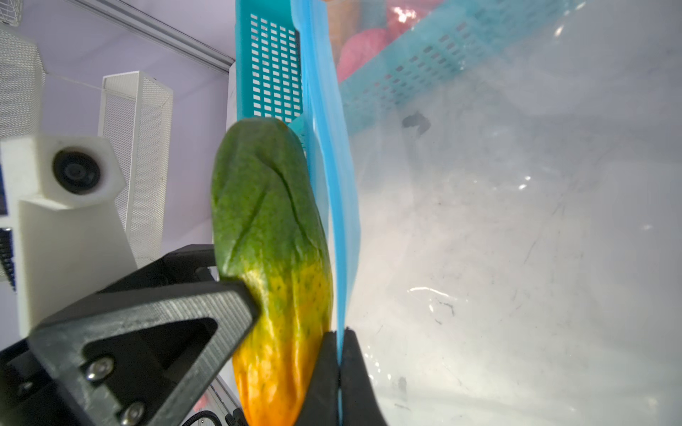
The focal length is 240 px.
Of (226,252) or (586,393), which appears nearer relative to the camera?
(226,252)

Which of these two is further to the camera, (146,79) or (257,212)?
(146,79)

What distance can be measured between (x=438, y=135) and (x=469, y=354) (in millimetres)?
179

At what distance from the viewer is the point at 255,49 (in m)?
0.321

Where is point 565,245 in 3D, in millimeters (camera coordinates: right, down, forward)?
(153, 25, 160)

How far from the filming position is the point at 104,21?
493 millimetres

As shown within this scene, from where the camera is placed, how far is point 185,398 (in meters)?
0.096

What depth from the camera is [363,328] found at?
0.890 ft

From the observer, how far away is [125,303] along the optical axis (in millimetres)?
93

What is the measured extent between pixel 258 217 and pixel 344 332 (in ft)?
0.168

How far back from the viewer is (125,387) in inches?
3.81

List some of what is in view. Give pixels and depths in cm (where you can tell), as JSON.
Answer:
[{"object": "clear zip-top bag", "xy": [517, 258]}, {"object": "green-yellow cucumber", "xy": [269, 206], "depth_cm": 9.3}, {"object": "zipper", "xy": [334, 166]}]

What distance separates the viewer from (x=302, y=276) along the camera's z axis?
0.305 ft

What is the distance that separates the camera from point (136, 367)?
0.327ft

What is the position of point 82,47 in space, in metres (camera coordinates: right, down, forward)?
(-0.500, -0.293, 0.470)

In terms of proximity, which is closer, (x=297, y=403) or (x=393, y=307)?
(x=297, y=403)

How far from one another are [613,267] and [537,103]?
0.366 feet

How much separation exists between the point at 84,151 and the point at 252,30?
285mm
